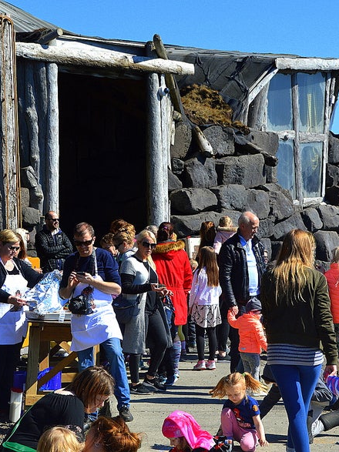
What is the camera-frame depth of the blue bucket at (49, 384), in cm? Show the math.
Edges: (37, 377), (61, 377)
Physical size parallel to the image plane ~ 23.7 cm
Apparent size = 61 - 37 = 24 px
Focal length ~ 770 px
Depth = focal length * physical size / apparent size = 770 * 23.7 / 24 = 760.4 cm
